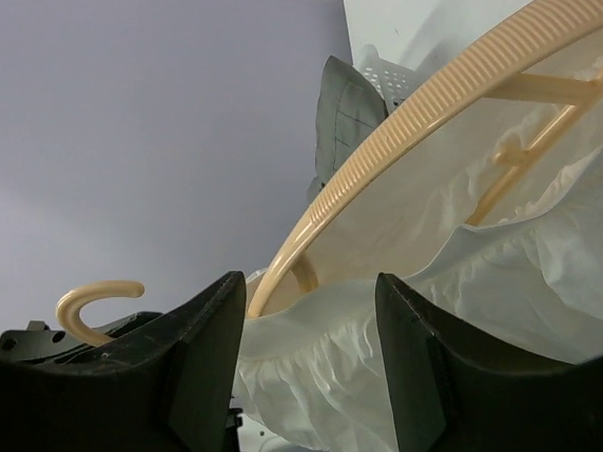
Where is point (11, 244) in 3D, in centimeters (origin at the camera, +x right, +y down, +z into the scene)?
(-50.9, 3.3, 73.3)

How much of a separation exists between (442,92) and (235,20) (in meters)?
0.871

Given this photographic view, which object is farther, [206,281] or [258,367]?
[206,281]

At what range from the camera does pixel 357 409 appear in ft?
0.728

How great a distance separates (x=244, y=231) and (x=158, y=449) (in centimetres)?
76.5

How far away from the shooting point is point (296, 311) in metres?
0.195

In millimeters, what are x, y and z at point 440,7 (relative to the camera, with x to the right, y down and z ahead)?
(189, -297, 555)

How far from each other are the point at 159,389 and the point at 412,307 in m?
0.062

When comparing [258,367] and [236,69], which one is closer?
[258,367]

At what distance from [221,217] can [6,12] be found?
0.542 meters

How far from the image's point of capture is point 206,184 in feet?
2.706

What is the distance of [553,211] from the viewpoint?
0.551 ft

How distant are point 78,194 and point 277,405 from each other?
0.682m

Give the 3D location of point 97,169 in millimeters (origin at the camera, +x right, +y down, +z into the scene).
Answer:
(-381, -106, 780)

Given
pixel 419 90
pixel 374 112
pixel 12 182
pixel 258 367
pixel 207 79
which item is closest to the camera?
pixel 419 90

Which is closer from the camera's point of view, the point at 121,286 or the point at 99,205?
the point at 121,286

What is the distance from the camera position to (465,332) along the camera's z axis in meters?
0.088

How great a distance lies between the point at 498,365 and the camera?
0.065 meters

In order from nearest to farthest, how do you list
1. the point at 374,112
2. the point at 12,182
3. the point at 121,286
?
the point at 121,286, the point at 374,112, the point at 12,182

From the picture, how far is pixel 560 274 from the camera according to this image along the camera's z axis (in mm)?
172

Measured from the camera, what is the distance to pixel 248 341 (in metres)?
0.209

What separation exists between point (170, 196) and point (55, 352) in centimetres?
59.3

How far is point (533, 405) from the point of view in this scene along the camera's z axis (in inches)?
1.84
